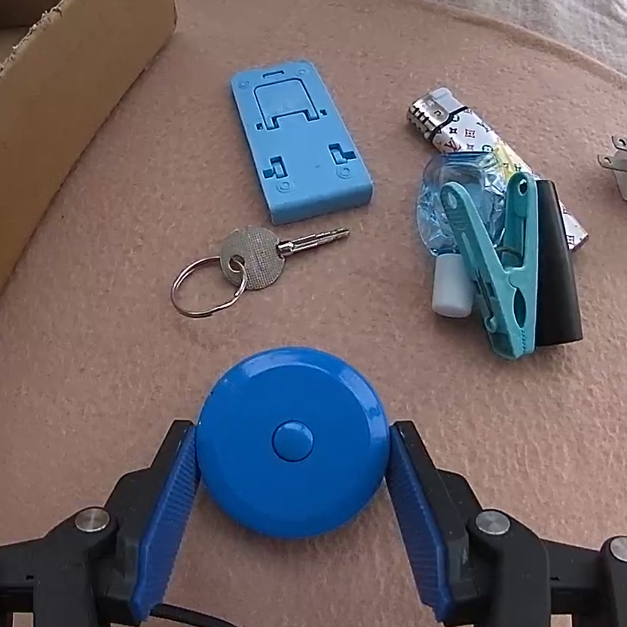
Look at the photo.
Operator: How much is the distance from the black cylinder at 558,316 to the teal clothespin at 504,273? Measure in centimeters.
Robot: around 2.4 cm
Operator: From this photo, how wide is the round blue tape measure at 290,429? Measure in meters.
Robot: around 0.048 m
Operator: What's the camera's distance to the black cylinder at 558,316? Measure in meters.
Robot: around 0.123 m
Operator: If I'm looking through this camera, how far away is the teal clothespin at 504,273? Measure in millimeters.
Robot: around 121 mm
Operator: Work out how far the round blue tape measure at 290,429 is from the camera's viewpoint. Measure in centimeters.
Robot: around 11.1 cm
